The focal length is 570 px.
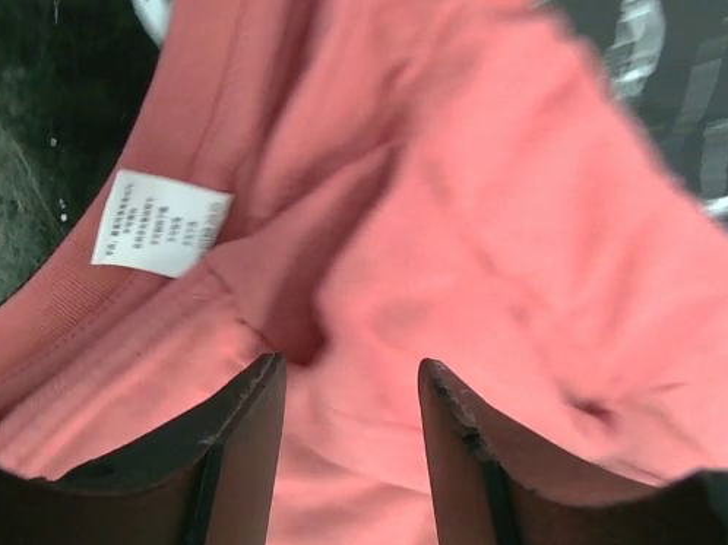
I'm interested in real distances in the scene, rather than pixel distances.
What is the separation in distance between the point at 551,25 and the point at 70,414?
17.7 cm

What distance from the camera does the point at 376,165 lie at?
0.546ft

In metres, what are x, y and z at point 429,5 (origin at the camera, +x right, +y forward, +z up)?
(0.018, 0.160, 0.074)

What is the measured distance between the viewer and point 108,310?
0.155 meters

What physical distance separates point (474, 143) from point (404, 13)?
1.73 inches

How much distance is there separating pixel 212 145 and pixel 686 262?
0.208m

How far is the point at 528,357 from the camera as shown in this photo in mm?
213

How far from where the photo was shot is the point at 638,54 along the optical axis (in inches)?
8.88

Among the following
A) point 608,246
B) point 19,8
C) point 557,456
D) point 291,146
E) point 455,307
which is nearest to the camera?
point 557,456

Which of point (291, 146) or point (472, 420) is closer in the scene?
point (472, 420)

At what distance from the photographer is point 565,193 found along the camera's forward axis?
0.205 m

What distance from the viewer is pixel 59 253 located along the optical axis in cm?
14.8

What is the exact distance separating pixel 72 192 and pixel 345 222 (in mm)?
73

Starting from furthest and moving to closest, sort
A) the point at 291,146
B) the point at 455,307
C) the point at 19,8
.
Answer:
the point at 455,307
the point at 291,146
the point at 19,8

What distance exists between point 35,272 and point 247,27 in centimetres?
8.5

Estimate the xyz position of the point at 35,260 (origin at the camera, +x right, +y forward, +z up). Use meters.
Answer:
(-0.086, 0.148, 0.003)

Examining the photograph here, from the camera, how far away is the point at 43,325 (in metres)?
0.150

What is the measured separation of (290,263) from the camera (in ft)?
0.525

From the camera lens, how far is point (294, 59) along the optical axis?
15.7cm

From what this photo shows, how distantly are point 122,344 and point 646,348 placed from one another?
230 millimetres

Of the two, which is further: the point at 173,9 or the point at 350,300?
the point at 350,300

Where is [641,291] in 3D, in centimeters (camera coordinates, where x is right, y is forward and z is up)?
(11.9, 24.4, -0.8)
